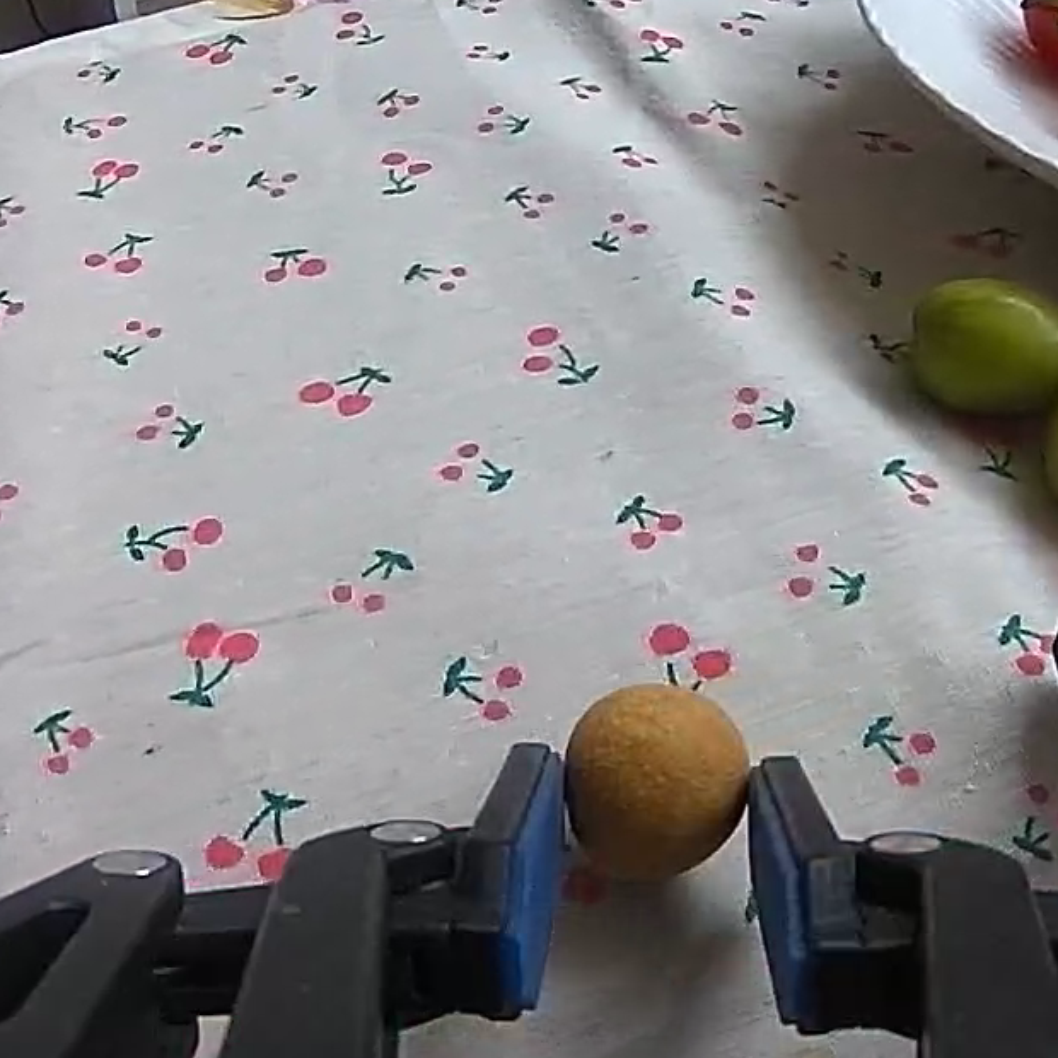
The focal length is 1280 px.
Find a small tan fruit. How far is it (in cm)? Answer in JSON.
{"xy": [654, 784], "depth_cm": 15.0}
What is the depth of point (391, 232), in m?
0.279
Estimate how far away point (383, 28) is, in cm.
34.6
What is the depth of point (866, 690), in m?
0.197
